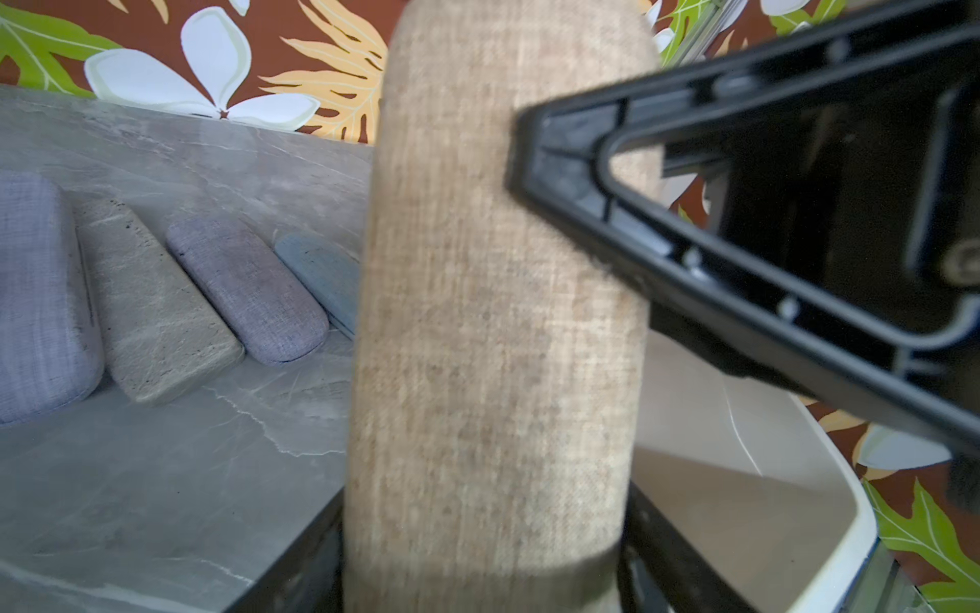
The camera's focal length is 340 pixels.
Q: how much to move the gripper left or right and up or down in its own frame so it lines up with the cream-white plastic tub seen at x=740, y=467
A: right: 21.3 cm and down: 15.8 cm
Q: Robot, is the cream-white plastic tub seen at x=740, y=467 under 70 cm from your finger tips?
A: yes
